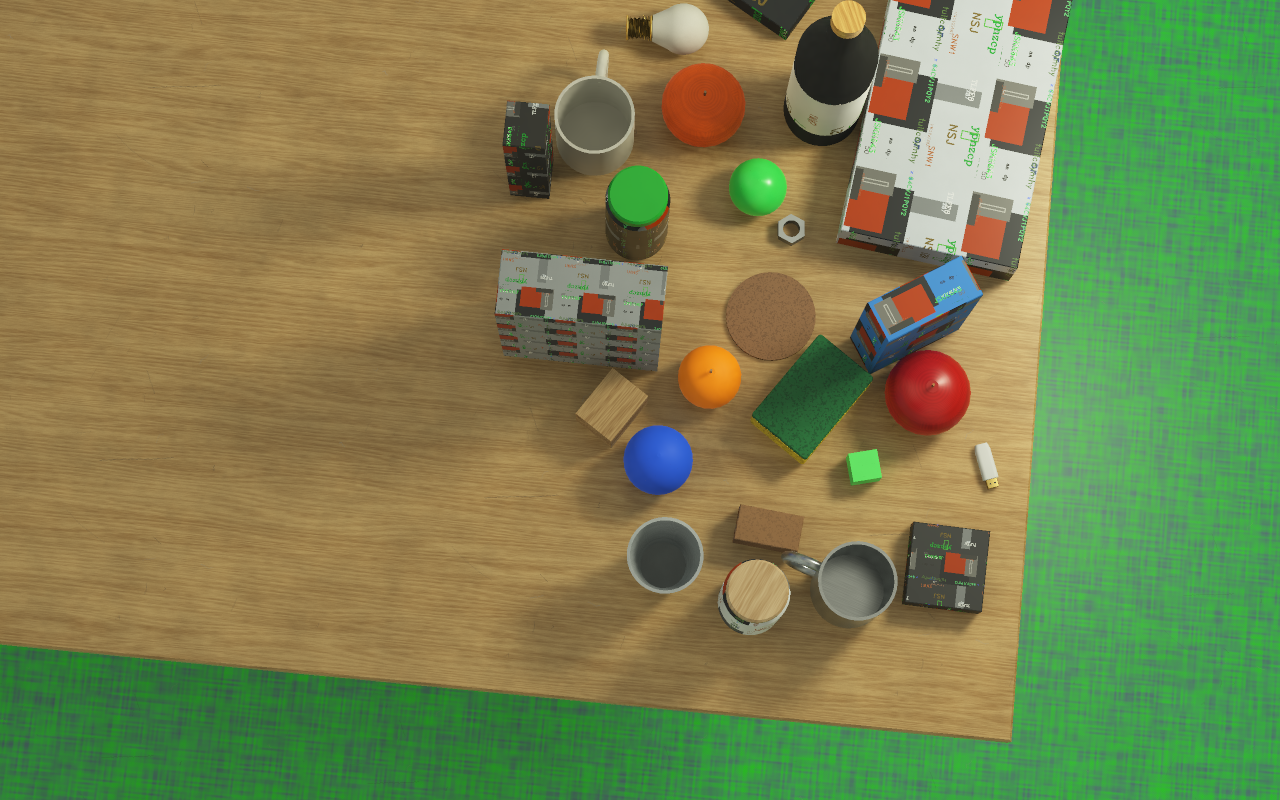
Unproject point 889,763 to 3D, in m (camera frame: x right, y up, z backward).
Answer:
(0.320, -0.466, -3.346)

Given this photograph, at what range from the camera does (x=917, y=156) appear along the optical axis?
2529 millimetres

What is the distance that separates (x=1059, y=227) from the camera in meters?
3.46

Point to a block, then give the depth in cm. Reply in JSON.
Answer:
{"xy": [863, 467], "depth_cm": 251.0}

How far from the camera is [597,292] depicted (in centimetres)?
234.7

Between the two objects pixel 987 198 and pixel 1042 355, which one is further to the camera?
pixel 1042 355

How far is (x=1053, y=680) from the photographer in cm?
336.6

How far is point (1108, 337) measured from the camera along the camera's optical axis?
3439 mm

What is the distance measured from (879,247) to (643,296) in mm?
314

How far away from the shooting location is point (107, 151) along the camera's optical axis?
8.465 feet

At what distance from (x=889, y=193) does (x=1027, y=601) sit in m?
1.01

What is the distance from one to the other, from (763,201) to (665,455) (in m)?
0.27

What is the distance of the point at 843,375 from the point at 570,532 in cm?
30.4

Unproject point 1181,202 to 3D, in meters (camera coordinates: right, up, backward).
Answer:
(0.720, 0.263, -3.469)

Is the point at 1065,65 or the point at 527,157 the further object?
the point at 1065,65

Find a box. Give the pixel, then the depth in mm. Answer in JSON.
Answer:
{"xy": [946, 567], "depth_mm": 2495}

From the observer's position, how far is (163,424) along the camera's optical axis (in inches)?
99.88

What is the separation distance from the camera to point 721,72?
2.53m

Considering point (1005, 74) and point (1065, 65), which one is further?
point (1065, 65)
